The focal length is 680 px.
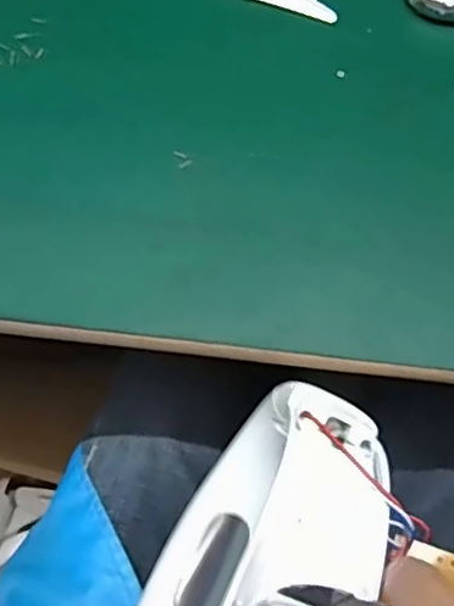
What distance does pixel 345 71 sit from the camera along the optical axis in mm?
379

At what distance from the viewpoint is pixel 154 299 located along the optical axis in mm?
386

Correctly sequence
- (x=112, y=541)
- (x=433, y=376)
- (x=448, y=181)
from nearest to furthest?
1. (x=433, y=376)
2. (x=448, y=181)
3. (x=112, y=541)

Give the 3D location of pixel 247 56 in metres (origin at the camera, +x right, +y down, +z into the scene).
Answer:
(0.012, -0.146, 0.389)

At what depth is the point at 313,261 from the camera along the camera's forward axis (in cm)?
38.7

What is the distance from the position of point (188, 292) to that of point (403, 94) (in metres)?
0.167

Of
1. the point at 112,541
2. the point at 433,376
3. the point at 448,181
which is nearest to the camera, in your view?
the point at 433,376

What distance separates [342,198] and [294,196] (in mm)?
27

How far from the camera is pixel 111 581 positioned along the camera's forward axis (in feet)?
1.433

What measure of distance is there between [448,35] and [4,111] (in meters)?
0.266

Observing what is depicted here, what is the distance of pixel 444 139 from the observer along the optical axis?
1.229 feet

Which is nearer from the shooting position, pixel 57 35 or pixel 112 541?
pixel 57 35

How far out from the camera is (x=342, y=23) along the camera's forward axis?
38.8cm

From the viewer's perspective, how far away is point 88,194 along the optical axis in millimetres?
389

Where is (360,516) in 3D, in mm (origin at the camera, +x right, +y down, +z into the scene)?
(49, 77, 258)

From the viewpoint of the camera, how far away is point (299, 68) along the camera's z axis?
385mm

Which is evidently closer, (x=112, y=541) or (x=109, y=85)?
(x=109, y=85)

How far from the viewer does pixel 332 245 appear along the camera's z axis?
386 millimetres

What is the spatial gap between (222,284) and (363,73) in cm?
14.6

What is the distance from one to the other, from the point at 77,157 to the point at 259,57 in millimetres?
121

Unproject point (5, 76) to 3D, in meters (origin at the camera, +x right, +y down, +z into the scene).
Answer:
(-0.130, -0.134, 0.397)

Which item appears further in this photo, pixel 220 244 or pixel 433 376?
pixel 220 244

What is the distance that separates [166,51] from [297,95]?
3.24 inches
